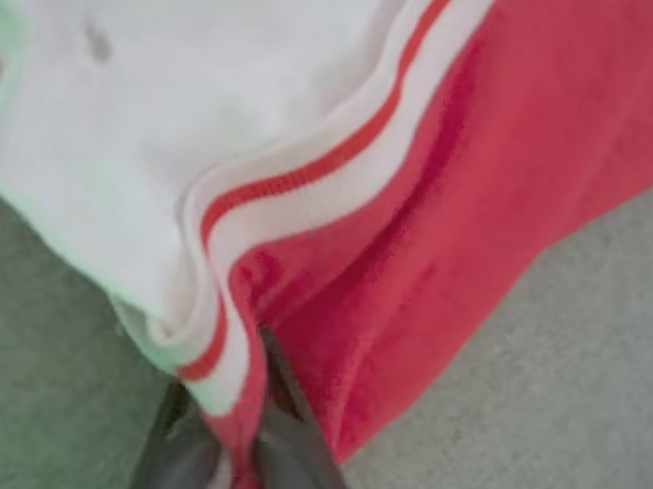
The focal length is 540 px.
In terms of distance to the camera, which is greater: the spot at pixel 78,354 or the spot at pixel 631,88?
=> spot at pixel 631,88
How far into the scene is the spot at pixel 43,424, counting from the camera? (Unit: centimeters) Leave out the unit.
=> 8.6
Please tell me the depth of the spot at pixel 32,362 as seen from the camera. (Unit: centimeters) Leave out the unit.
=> 8.6
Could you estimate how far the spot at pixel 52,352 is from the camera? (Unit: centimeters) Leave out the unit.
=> 8.8
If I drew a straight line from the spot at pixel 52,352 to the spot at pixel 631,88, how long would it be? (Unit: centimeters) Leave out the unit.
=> 16.9
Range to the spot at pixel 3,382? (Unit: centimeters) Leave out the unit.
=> 8.4
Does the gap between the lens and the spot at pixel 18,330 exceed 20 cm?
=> No.
